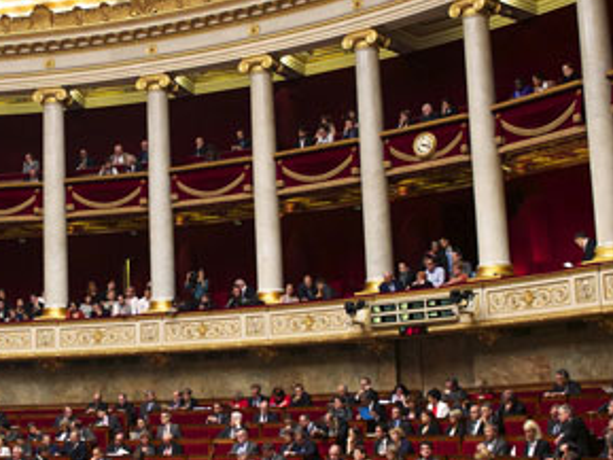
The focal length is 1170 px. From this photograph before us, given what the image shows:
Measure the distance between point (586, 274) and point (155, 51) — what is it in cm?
1198

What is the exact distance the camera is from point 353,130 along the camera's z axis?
86.8 feet

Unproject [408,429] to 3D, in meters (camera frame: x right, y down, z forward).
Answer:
(1.54, 3.08, 18.52)

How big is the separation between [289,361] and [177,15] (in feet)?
27.6

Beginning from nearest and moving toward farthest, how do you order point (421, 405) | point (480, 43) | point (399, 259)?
point (421, 405), point (480, 43), point (399, 259)

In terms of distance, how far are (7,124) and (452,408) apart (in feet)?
59.7

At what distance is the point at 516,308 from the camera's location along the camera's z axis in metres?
21.3

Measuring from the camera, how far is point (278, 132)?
30189 millimetres

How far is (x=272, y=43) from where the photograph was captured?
26.4 m

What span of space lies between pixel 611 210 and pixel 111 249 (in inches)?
580

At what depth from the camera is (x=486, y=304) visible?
2168cm

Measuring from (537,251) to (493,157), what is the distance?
3856 mm

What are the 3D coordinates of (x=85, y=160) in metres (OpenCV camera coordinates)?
(-5.57, -1.78, 29.29)

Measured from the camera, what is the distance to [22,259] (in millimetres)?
31894

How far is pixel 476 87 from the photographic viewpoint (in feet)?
76.9

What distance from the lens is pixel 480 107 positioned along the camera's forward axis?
23.4 metres

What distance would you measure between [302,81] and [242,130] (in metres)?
1.96

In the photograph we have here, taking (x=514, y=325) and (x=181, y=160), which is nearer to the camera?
(x=514, y=325)

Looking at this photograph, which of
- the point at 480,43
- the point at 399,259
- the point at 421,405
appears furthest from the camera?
the point at 399,259

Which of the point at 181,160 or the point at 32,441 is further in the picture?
the point at 181,160

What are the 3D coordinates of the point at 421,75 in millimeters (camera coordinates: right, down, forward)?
(2632, -3637, 28257)

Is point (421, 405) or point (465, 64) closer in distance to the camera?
point (421, 405)

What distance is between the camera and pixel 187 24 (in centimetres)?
2713
